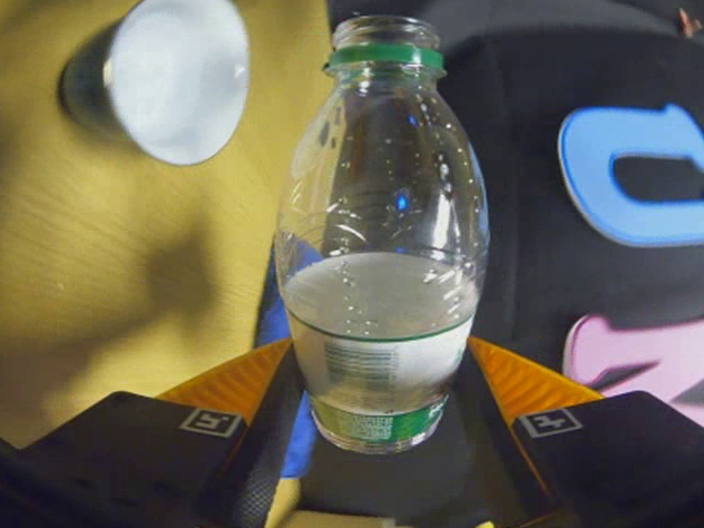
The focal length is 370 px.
In this image, is the bottle narrower than 3.8 inches?
Answer:
yes
